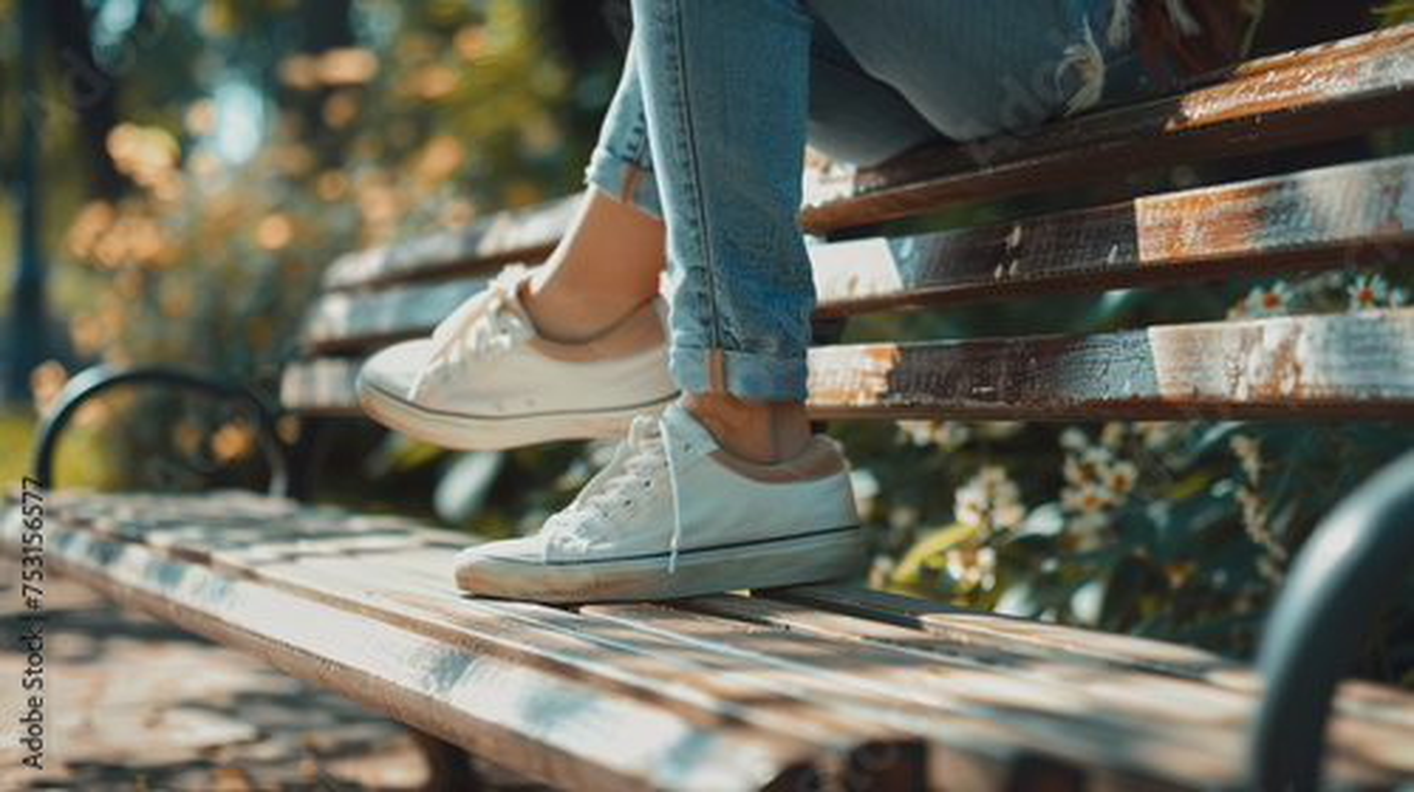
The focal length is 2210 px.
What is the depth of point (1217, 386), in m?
1.316
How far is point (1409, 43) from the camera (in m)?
1.270
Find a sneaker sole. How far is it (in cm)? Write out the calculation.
Position in the image: (685, 578)
Edge pixels: (462, 589), (863, 555)
Size in pixels = sqrt((863 - 462)^2 + (589 - 555)^2) = 402 px
Physical size: about 25.4 cm
Distance = focal length * physical size / size in pixels = 2210 * 25.4 / 402 = 139.6 cm
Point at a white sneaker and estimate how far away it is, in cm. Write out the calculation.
Position in the image: (682, 524)
Edge pixels: (456, 561), (852, 499)
Size in pixels = sqrt((852 - 456)^2 + (561 - 499)^2) = 401 px
Physical size: about 25.3 cm
Distance = focal length * physical size / size in pixels = 2210 * 25.3 / 401 = 139.4 cm
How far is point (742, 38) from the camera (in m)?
1.372
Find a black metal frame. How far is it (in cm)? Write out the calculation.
Position in the image: (165, 377)
Edge pixels: (55, 403), (301, 451)
Size in pixels = sqrt((301 - 55)^2 + (451 - 403)^2) = 251 px
Physical size: about 26.6 cm
Distance = focal length * physical size / size in pixels = 2210 * 26.6 / 251 = 234.2 cm
